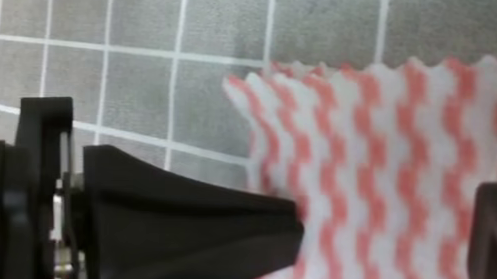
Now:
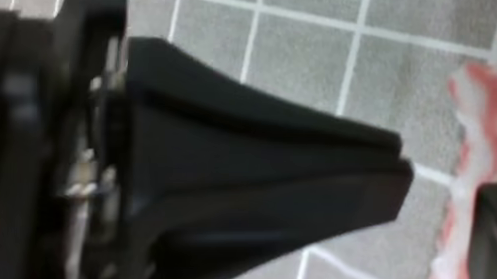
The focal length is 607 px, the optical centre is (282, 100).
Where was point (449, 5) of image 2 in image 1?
[234, 30]
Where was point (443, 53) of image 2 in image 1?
[234, 67]
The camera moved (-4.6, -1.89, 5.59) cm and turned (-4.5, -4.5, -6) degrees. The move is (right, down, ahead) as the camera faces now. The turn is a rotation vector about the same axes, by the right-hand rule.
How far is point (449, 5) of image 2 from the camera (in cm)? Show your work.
In image 1: (234, 30)
Lens distortion: small
Without the rotation = (234, 30) rotated by (4.5, 4.5, 6) degrees = (292, -21)
Shift in x = 292 − 449 = -157 px
Pixels from centre = 292 − 282 = 10 px
Depth = (focal length × move right − pixels from centre × move ahead) / shift = (607 × (-4.6) − 10 × 5.59) / (-157) = (-2792.2 − 55.9) / (-157) = -2848.1 / (-157) = 18.1 cm
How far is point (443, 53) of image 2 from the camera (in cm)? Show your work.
In image 1: (234, 67)
Lens distortion: small
Without the rotation = (234, 67) rotated by (4.5, 4.5, 6) degrees = (288, 17)
Shift in x = 288 − 443 = -155 px
Pixels from centre = 288 − 282 = 6 px
Depth = (focal length × move right − pixels from centre × move ahead) / shift = (607 × (-4.6) − 6 × 5.59) / (-155) = (-2792.2 − 33.54) / (-155) = -2825.74 / (-155) = 18.2 cm
